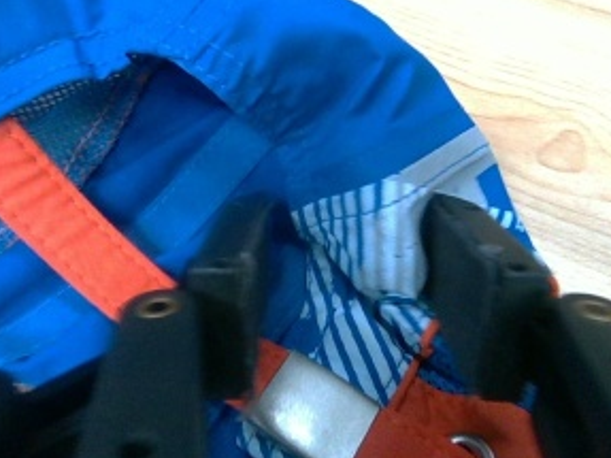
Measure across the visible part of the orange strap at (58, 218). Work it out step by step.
Actual span ≈ 1.2 cm
Opposite edges: (31, 246), (82, 195)
Apparent span = √((82 − 31)² + (246 − 195)²) = 72 px
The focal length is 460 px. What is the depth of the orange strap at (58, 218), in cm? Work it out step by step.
Distance from the camera = focal length × actual span / apparent span = 460 × 1.2 / 72 = 7.7 cm
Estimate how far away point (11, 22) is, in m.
0.083
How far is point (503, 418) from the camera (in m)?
0.080
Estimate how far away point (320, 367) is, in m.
0.084
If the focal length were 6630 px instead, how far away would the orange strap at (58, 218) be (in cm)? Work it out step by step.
Distance from the camera = focal length × actual span / apparent span = 6630 × 1.2 / 72 = 110.5 cm
